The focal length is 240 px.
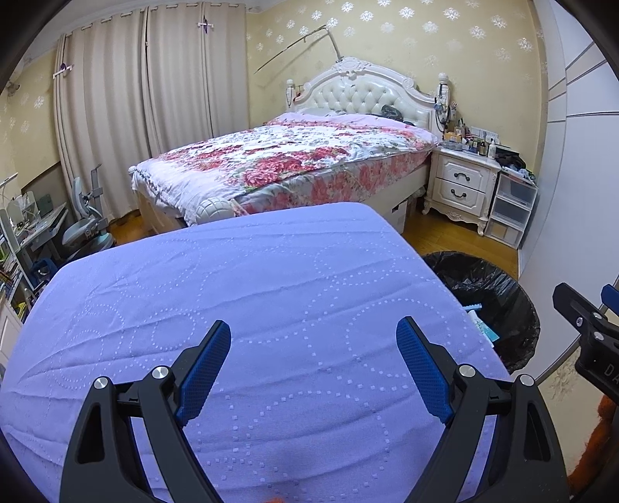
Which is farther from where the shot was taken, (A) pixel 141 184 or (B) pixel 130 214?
(B) pixel 130 214

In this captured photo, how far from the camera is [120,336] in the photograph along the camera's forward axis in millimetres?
205

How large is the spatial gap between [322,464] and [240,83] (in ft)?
11.45

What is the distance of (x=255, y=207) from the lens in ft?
1.97

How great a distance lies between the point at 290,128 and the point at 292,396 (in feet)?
6.42

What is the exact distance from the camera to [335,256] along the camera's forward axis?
1.012 feet

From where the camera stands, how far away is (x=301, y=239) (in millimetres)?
347

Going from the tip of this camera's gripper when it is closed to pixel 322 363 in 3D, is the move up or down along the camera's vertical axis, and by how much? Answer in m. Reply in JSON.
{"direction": "down", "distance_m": 0.053}

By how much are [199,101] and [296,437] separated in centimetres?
313.7

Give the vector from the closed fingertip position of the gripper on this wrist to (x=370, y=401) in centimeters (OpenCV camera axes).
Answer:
(4.5, 7.5, 2.7)

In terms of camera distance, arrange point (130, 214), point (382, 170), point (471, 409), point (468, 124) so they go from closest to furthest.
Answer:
point (471, 409), point (382, 170), point (468, 124), point (130, 214)

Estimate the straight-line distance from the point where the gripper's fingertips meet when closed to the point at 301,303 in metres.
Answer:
0.12

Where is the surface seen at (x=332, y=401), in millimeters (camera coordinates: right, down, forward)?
(15, 109, 161)

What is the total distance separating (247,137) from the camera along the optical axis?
4.616 ft

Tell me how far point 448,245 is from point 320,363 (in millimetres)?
1517

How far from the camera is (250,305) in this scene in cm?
24.8

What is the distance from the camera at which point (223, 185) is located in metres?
0.56

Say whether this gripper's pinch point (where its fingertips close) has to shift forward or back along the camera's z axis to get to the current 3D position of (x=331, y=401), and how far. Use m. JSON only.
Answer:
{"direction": "forward", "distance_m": 0.030}

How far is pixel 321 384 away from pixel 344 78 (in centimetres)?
262.0

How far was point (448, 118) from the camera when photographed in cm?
148.4

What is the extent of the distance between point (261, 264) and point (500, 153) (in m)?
1.89

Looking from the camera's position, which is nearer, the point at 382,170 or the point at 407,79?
the point at 382,170

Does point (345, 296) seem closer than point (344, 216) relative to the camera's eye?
Yes

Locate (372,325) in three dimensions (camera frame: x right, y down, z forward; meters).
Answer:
(0.058, 0.063, 0.218)

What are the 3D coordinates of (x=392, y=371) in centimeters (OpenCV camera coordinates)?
(6.7, 9.4, 17.6)

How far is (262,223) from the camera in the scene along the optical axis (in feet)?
1.29

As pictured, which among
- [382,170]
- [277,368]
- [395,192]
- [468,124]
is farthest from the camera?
[468,124]
